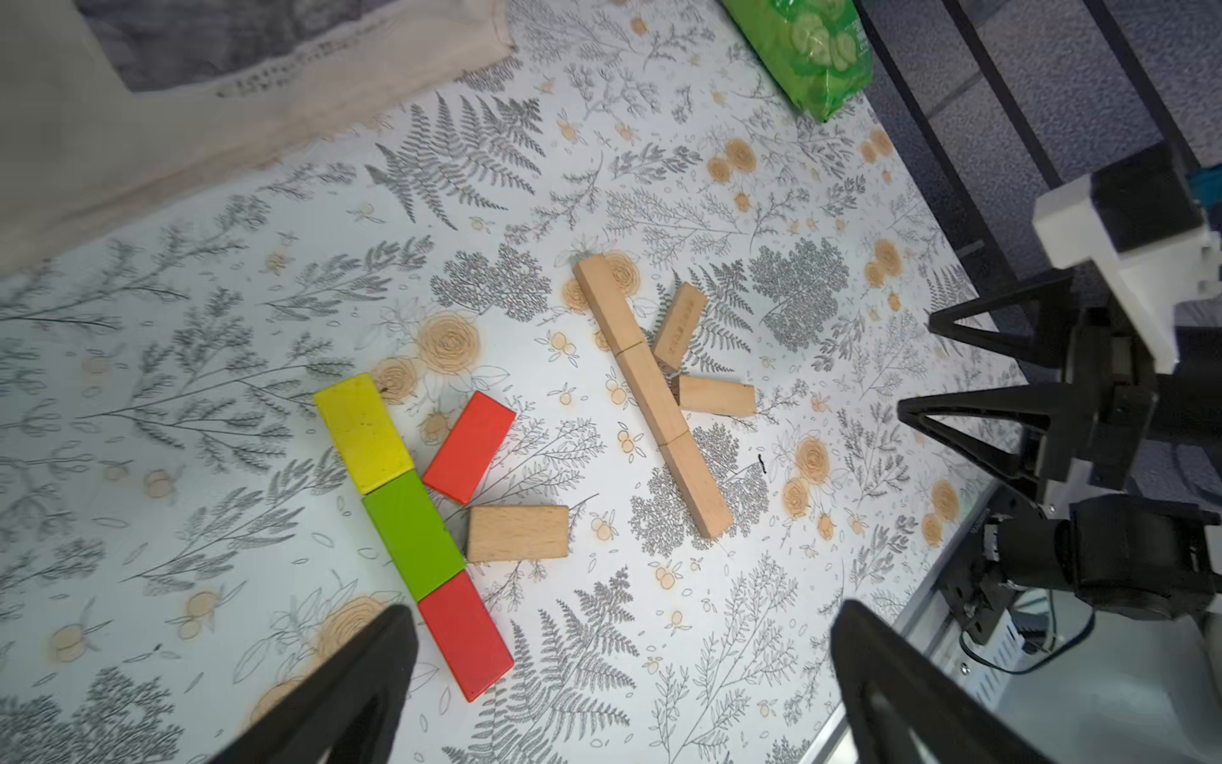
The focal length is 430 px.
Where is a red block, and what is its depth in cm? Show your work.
Location: (464, 632)
Edges: (440, 587), (492, 683)
Size in the image = √((492 − 440)² + (683 − 587)²) = 109 px
True size ≈ 5.6 cm
Distance = focal length × true size ÷ size in the image = 430 × 5.6 ÷ 109 = 22.1 cm
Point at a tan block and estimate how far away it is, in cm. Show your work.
Location: (511, 534)
Edges: (468, 533), (568, 533)
Size in the image = 568 − 468 = 100 px
True size ≈ 5.8 cm
Distance = focal length × true size ÷ size in the image = 430 × 5.8 ÷ 100 = 24.9 cm
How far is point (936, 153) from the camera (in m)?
0.610
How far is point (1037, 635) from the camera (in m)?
0.430
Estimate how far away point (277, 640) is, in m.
0.225
